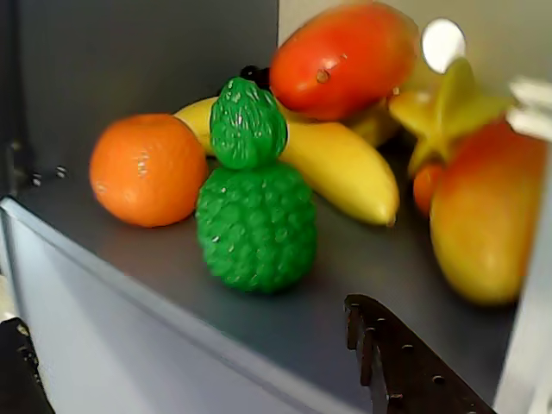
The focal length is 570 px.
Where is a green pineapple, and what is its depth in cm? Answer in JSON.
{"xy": [254, 208], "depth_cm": 18.7}
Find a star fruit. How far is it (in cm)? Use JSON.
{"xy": [444, 108], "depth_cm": 26.6}
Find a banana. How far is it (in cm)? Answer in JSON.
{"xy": [336, 172], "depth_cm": 27.0}
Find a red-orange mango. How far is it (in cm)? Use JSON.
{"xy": [345, 57], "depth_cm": 27.4}
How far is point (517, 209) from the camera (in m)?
0.184
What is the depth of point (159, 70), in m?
0.355
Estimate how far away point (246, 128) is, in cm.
18.3
